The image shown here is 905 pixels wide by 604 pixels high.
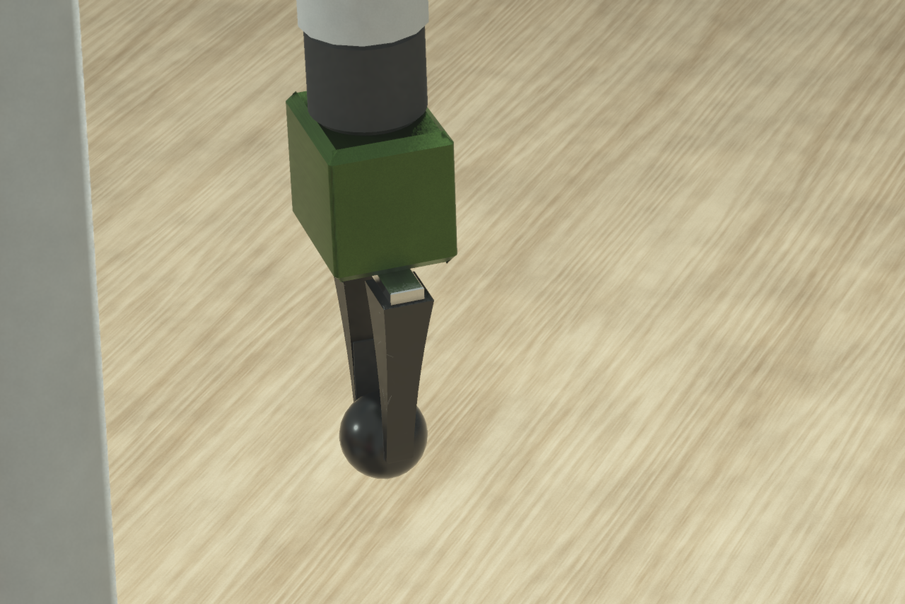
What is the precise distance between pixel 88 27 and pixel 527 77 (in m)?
0.324

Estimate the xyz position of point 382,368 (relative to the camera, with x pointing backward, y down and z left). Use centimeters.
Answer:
(-132.5, 2.9, 3.0)

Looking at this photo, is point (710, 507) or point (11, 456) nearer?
point (11, 456)

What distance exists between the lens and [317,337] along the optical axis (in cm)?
179.1

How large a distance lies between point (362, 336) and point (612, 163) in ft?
2.101

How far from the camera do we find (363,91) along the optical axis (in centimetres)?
126.6

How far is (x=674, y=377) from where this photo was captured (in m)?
1.749

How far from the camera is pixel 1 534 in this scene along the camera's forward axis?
929 millimetres

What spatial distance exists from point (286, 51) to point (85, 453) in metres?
1.239

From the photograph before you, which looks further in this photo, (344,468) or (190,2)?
(190,2)

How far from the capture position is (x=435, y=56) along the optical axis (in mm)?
2141

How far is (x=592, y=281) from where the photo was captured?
1.850 m

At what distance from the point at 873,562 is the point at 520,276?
1.180 ft

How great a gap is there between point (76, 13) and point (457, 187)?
1.092m

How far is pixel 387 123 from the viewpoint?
1275 mm

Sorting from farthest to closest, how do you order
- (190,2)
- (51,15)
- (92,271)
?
(190,2), (92,271), (51,15)

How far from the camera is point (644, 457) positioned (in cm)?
167.3

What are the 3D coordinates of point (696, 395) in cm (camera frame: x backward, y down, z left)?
(-173.2, 5.3, -13.8)

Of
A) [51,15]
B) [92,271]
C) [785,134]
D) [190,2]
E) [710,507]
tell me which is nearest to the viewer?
[51,15]

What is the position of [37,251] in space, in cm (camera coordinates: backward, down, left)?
(-88.8, -1.5, 12.0)

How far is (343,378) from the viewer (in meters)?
1.750

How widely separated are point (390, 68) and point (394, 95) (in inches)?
0.50
